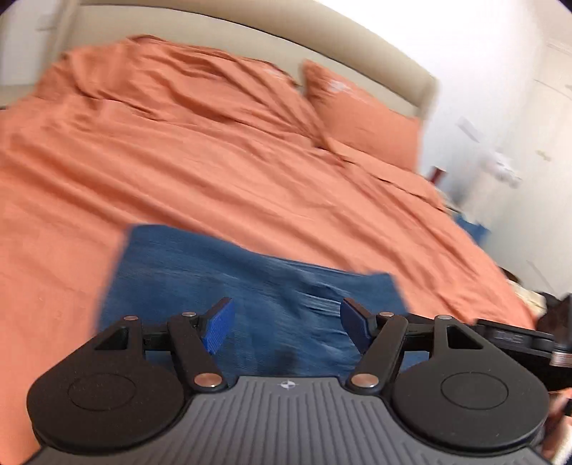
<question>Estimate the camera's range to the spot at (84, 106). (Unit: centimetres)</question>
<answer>46.0 cm</answer>
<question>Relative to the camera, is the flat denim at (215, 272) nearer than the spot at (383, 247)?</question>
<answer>yes</answer>
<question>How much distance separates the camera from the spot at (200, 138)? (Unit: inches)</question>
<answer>21.5 in</answer>
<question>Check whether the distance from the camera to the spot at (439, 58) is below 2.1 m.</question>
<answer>yes</answer>
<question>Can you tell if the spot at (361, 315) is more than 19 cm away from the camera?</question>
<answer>no</answer>
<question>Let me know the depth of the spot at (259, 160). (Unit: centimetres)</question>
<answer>55.6 cm</answer>
